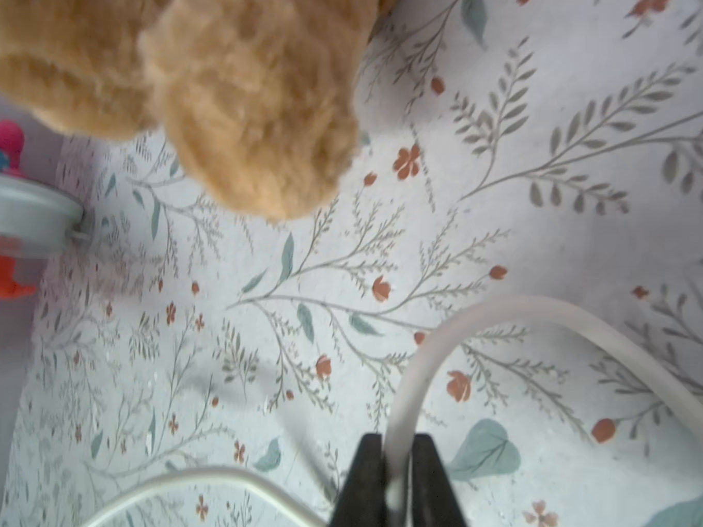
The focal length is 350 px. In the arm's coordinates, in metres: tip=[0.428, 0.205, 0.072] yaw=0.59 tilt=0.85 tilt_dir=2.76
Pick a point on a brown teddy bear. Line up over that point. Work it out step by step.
Brown teddy bear: at (209, 46)
Where the gripper would land: (474, 416)
Gap right in the picture ≈ -0.022 m
Gap up in the picture ≈ 0.094 m
Picture right, in the arm's axes = (cos(yaw), sin(yaw)) = (cos(0.59), sin(0.59)) = (0.831, 0.556)
Picture up, in the arm's axes = (-sin(yaw), cos(yaw)) = (-0.556, 0.831)
Move = gap right * picture right + gap up * picture up = -0.022 * (0.831, 0.556) + 0.094 * (-0.556, 0.831) = (-0.071, 0.066) m
Target = tip + move = (0.428, 0.205) + (-0.071, 0.066) = (0.357, 0.271) m
Length of the move = sqrt((-0.071)^2 + 0.066^2) = 0.097 m
Lined up to begin with (within 0.02 m)? 0.097 >= 0.02, so no
